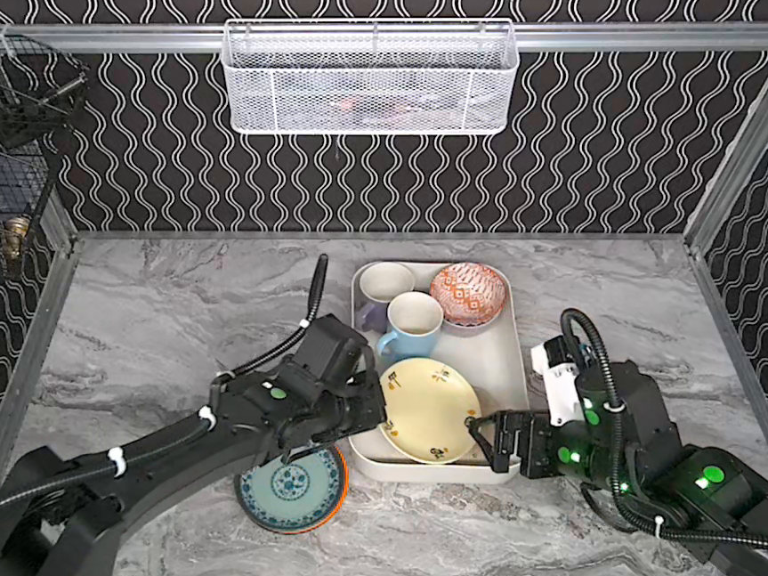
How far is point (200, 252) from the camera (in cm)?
120.1
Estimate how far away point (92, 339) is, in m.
1.080
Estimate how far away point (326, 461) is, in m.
0.933
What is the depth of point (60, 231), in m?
1.223
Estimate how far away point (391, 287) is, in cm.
107.6
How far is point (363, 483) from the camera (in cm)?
92.4
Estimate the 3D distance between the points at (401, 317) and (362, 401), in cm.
27.0
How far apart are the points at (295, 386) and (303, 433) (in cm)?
5.2
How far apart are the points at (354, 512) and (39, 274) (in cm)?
72.2
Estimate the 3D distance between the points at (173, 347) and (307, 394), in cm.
48.8
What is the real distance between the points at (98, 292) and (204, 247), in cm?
19.8
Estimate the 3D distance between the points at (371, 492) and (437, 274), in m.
0.359
